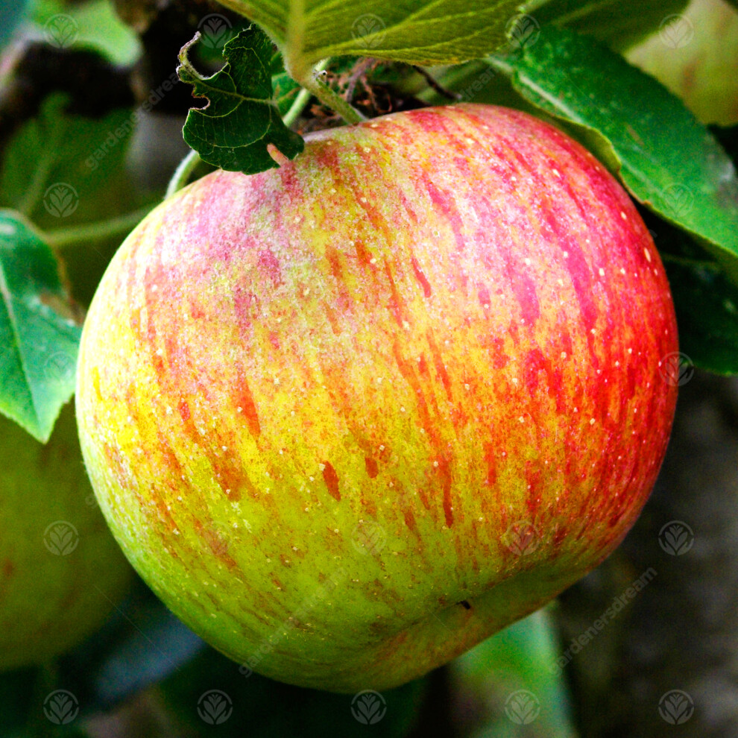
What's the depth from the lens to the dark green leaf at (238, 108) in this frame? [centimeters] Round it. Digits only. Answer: 17
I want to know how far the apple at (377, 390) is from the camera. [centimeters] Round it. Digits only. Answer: 16
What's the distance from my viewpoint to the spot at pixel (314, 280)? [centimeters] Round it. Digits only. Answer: 16
